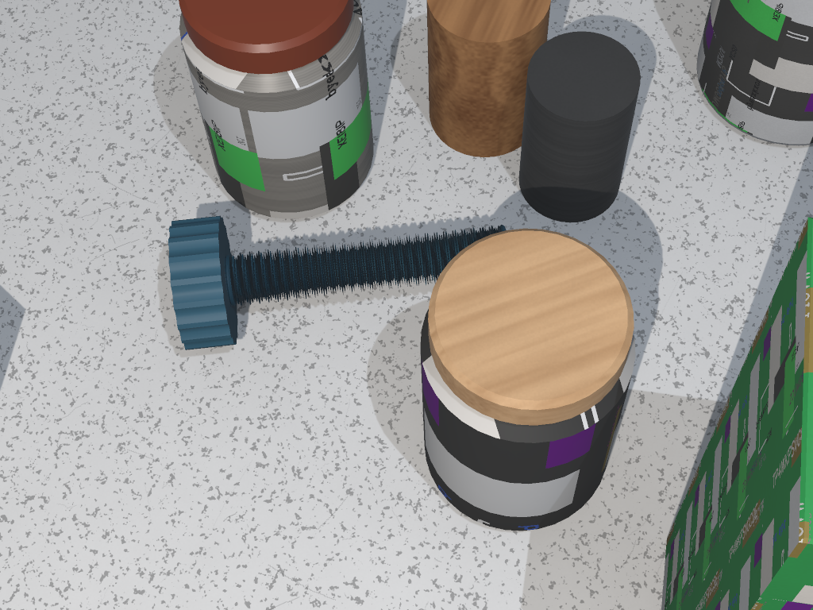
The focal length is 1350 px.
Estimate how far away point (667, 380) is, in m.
0.50
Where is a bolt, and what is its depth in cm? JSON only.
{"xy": [232, 279], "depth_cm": 48.9}
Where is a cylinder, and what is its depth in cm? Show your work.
Position in the image: (577, 125)
Endpoints: (523, 122), (629, 131)
Span in the image = √((629 − 523)² + (131 − 122)²) = 106 px
Physical span ≈ 3.9 cm
Depth = focal length × physical span / span in the image = 1350 × 3.9 / 106 = 49.7 cm
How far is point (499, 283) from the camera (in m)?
0.40
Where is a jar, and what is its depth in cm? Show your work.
Position in the image: (524, 376)
Endpoints: (421, 379), (629, 379)
Span in the image = 629 − 421 = 208 px
Physical span ≈ 6.3 cm
Depth = focal length × physical span / span in the image = 1350 × 6.3 / 208 = 40.9 cm
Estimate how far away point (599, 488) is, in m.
0.48
